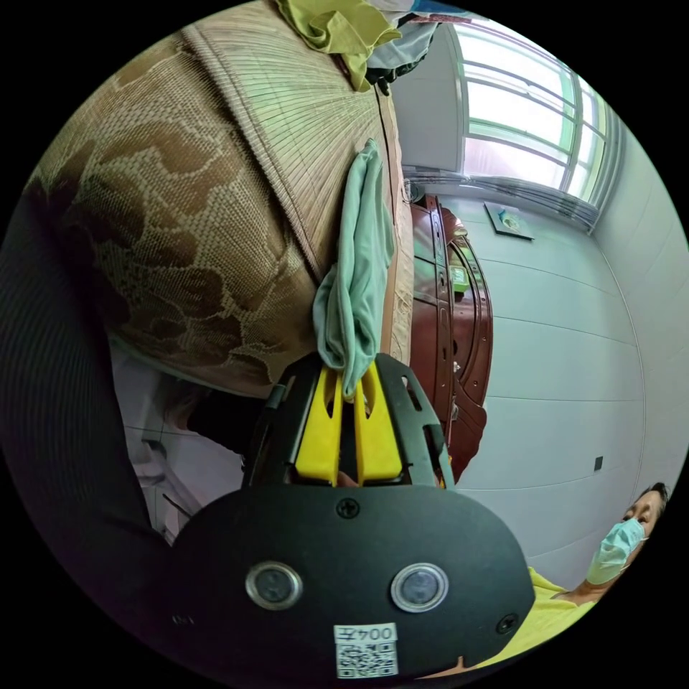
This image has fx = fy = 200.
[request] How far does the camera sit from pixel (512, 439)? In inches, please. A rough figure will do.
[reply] 69 in
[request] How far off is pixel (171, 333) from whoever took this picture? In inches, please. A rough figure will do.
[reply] 7 in
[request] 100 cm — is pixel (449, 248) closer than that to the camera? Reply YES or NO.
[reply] NO
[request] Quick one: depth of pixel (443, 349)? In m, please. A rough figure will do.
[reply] 1.92 m
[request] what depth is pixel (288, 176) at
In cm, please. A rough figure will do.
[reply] 15 cm
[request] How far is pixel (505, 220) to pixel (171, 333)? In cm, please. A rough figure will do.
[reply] 481 cm
